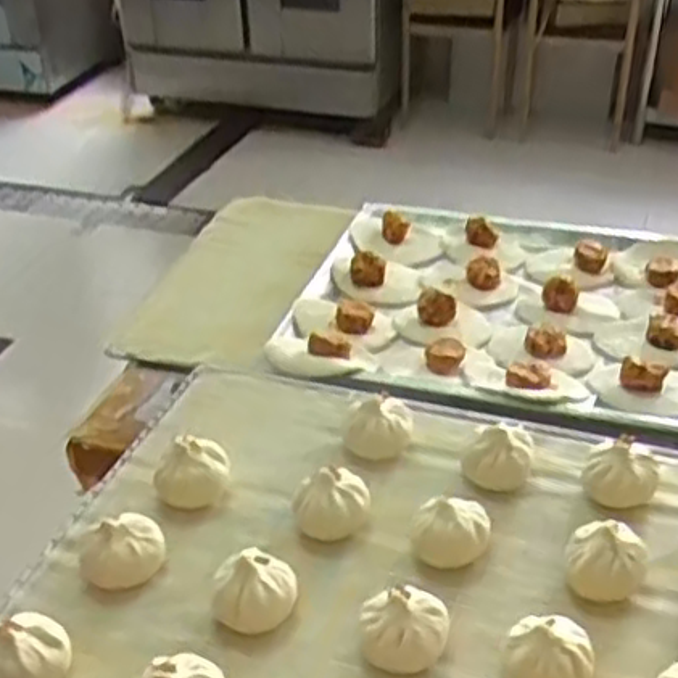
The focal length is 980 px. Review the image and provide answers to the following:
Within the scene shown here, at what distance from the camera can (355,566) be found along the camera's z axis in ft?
2.200

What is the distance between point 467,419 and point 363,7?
194.8 cm

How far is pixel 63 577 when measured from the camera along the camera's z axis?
25.99 inches

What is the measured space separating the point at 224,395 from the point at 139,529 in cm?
18.8

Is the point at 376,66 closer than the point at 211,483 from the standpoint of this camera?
No

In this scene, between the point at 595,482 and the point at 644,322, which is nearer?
the point at 595,482

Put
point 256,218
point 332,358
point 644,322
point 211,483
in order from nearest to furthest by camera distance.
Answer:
point 211,483
point 332,358
point 644,322
point 256,218

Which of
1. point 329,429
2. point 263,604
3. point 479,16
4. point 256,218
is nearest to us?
point 263,604

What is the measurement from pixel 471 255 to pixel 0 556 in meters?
1.392

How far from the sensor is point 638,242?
3.647 feet

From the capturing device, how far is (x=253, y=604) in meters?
0.604

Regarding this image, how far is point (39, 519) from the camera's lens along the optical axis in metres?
2.125

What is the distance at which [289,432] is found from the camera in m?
0.789

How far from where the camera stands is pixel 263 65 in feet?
9.081

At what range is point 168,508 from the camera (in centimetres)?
70.9

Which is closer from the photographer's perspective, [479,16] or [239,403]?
[239,403]

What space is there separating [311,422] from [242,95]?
2250mm

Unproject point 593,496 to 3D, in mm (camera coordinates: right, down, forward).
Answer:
(187, 116, 706)

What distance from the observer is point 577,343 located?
94.2 centimetres

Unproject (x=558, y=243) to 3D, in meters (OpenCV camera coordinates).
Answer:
(0.248, -0.107, 1.113)

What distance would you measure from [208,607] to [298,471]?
0.482 feet

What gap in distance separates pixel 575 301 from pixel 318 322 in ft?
0.891

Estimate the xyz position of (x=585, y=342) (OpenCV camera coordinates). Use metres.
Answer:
(0.241, 0.003, 0.951)
